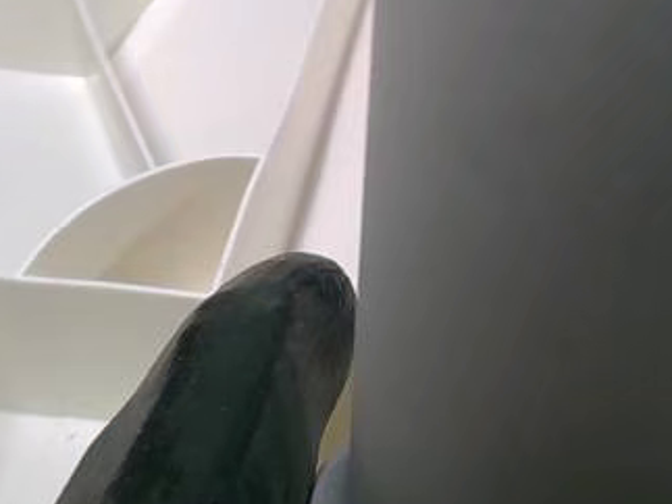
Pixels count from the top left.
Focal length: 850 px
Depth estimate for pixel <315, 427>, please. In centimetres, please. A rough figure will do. 7 cm
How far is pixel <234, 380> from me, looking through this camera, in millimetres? 69 mm
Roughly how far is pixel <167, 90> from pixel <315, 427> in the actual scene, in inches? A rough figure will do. 6 in
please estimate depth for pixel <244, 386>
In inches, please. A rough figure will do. 3 in
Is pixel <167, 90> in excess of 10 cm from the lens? yep
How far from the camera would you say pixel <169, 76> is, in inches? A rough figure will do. 9 in
